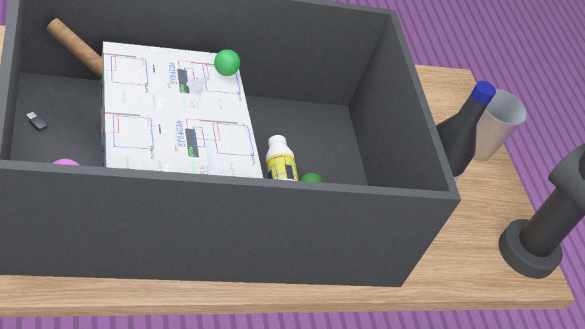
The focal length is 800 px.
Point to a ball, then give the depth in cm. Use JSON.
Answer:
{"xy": [226, 62], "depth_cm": 118.3}

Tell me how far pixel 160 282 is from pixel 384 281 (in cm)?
33.9

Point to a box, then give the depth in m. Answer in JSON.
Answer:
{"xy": [173, 113], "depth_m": 1.113}

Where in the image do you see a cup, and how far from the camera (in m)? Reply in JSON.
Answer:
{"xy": [496, 128], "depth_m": 1.397}

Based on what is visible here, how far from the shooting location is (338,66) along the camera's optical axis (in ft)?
4.559

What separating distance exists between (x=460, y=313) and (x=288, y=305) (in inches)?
51.56

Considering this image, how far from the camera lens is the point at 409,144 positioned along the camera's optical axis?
1210mm

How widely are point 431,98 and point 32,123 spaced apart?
2.468 ft

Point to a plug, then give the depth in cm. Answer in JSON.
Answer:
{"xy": [36, 121], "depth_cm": 123.0}

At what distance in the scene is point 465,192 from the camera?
1409 mm

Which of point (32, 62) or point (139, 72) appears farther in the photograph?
point (32, 62)

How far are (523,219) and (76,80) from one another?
786mm

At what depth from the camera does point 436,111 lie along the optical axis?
1.536 meters

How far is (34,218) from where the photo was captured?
97.6 cm

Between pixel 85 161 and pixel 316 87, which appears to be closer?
pixel 85 161

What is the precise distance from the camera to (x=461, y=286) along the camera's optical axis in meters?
1.265

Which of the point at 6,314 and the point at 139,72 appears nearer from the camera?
the point at 6,314

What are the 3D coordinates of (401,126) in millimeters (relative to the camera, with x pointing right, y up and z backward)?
(169, 58, -1241)

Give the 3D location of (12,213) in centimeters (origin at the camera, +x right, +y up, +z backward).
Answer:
(-33.9, -6.0, -96.3)

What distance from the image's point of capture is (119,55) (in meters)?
1.181

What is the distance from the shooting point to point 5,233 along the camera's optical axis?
3.249ft
